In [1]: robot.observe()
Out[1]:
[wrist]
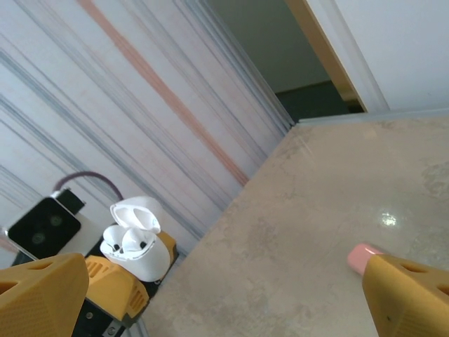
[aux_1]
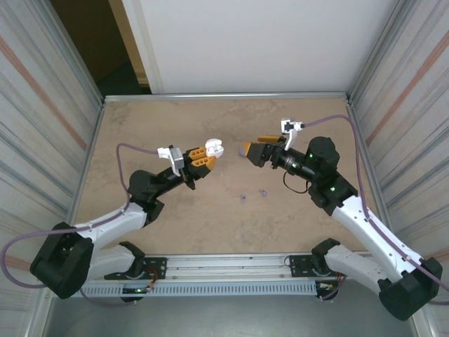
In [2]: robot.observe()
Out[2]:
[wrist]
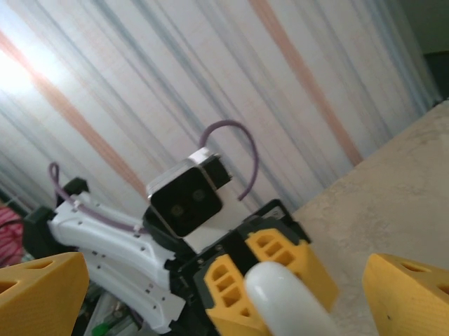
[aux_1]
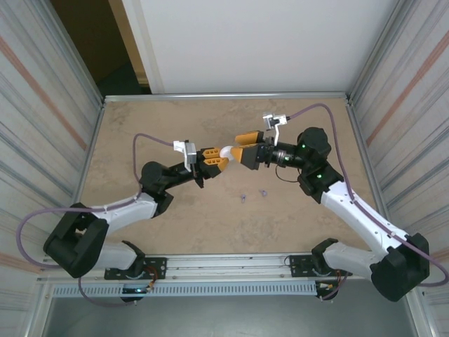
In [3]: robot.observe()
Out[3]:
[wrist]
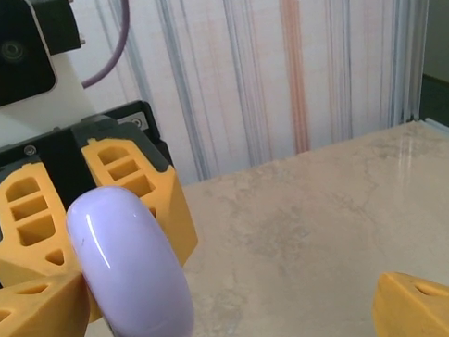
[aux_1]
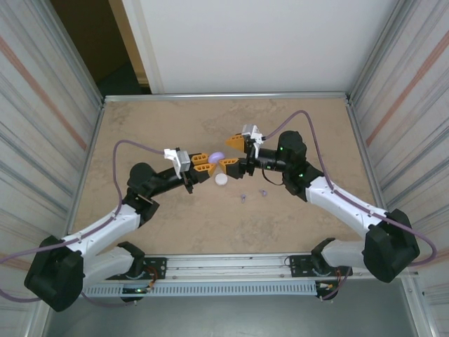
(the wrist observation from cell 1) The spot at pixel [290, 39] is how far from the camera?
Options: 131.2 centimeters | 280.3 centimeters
280.3 centimeters
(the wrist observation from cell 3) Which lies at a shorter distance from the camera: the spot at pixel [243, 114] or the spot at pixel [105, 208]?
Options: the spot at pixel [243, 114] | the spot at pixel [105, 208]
the spot at pixel [105, 208]
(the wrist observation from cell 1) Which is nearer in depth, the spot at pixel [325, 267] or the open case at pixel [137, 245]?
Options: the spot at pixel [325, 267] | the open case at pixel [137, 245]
the open case at pixel [137, 245]
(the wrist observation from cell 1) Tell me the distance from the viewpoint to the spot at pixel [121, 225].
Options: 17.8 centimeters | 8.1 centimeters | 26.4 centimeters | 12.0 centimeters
17.8 centimeters
